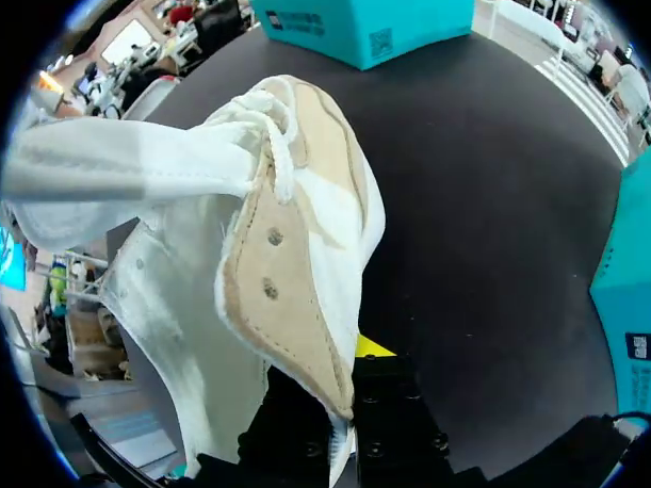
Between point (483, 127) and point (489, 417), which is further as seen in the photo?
point (483, 127)

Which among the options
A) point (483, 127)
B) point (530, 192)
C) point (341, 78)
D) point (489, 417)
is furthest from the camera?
point (341, 78)

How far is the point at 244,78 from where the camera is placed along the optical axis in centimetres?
33.0

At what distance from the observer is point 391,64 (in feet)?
0.794

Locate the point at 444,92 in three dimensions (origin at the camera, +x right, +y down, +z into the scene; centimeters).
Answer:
(14.8, -19.8, 20.9)

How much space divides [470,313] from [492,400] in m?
0.098

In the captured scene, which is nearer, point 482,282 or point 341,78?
point 482,282

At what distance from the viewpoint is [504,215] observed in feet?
0.537

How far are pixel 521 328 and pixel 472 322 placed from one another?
57mm

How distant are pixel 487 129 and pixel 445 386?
0.277 m

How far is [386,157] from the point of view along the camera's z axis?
210 mm

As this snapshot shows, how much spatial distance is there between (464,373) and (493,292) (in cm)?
7.8

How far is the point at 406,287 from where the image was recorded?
0.179m

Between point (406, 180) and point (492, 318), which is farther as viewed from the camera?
point (406, 180)

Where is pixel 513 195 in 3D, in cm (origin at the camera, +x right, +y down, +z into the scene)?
(18.7, -5.1, 16.4)

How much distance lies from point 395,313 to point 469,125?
0.224 m

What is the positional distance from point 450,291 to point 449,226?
0.058 meters

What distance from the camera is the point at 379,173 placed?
20.8cm

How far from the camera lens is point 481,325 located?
15.1cm

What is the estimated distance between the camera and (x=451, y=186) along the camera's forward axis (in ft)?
0.608

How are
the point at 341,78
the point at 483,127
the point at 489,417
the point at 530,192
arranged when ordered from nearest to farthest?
the point at 489,417 < the point at 530,192 < the point at 483,127 < the point at 341,78

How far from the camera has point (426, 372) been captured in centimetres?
15.6

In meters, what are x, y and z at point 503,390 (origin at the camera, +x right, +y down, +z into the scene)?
(0.165, 0.139, 0.126)
